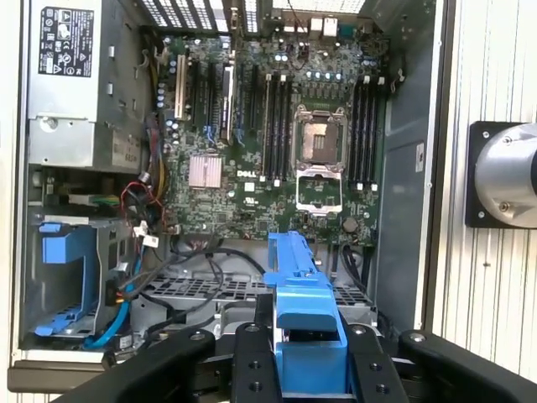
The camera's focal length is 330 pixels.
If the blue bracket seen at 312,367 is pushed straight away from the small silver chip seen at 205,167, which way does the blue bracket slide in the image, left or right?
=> Right.
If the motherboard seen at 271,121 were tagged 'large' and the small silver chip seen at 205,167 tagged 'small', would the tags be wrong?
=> No.
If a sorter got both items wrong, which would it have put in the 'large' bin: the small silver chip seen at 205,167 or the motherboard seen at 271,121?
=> The small silver chip.
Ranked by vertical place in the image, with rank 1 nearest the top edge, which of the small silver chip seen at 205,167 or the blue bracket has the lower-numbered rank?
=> The small silver chip.
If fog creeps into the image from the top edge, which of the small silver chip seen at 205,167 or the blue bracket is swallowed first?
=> The small silver chip.
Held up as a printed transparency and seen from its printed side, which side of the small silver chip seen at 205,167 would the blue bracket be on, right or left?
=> Right.
